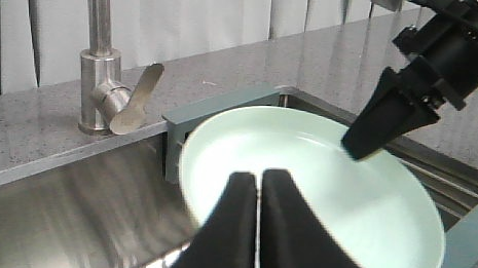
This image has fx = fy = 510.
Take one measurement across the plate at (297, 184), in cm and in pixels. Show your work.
Real size ≈ 18.5 cm
Opposite edges: (185, 143), (445, 239)
Size in the image = √((445 − 185)² + (239 − 143)²) = 277 px
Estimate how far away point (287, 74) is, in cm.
81.9
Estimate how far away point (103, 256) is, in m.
0.595
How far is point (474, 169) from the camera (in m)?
0.599
